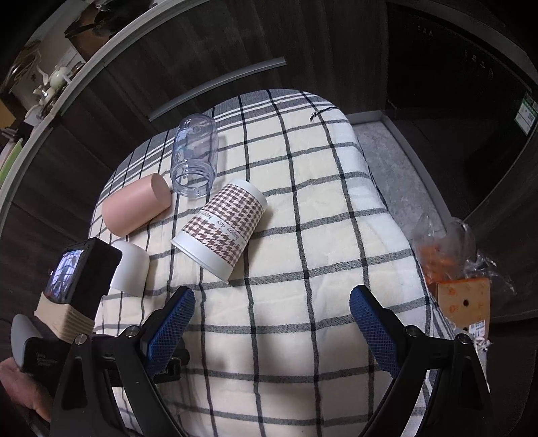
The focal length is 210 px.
The houndstooth paper cup seen at (222, 229), compared to the pink cup seen at (134, 205), appears on the right side in the image.
Relative to the houndstooth paper cup seen at (222, 229), the white cup seen at (130, 269) is on the left in the image.
